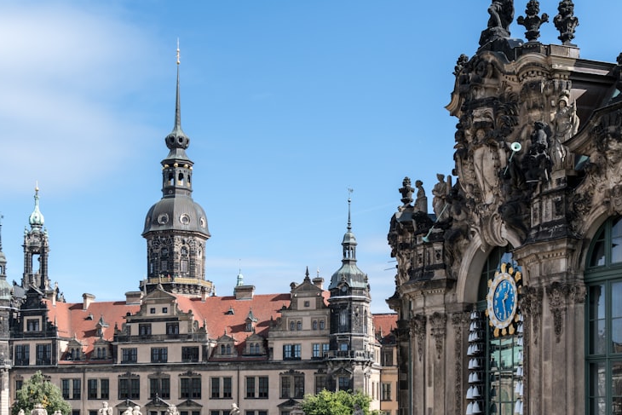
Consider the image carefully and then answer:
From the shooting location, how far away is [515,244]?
2816 centimetres

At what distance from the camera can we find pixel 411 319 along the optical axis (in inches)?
1323

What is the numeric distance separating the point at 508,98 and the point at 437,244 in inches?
188

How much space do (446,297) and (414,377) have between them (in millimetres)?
2955

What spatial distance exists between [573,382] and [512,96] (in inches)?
295

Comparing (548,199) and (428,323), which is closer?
(548,199)

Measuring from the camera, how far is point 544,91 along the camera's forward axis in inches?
1111

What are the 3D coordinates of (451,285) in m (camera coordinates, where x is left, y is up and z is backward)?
(-3.67, -2.05, -31.61)

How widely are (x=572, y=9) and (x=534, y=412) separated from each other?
9.63m

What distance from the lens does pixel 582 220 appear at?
2563cm

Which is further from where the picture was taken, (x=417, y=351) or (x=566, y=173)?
(x=417, y=351)

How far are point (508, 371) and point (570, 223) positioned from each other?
503 cm

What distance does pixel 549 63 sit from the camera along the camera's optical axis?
28.1 meters

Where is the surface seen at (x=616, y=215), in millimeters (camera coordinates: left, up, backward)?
(-6303, -159, -24987)

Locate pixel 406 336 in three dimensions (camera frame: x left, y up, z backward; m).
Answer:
(-2.97, -4.02, -37.66)

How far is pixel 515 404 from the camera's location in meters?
28.6

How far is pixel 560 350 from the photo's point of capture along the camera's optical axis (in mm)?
25732

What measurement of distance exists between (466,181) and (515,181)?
114 inches

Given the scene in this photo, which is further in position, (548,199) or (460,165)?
(460,165)

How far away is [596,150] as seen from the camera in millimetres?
25123

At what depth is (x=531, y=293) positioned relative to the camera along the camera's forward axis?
26850 mm
